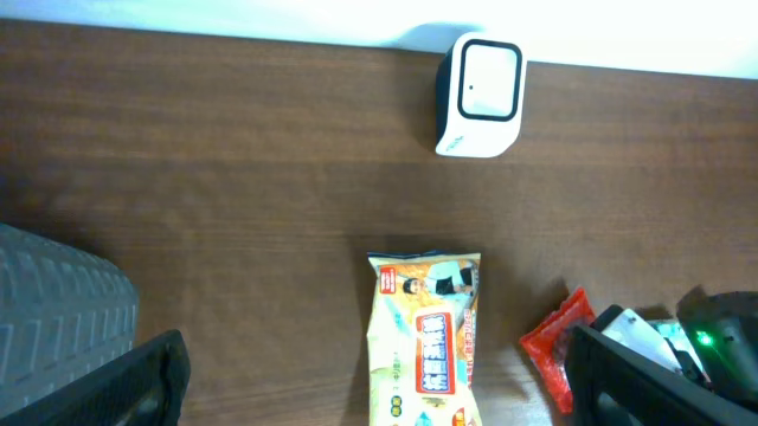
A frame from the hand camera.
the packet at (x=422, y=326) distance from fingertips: 0.335 meters
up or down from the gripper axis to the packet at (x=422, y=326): down
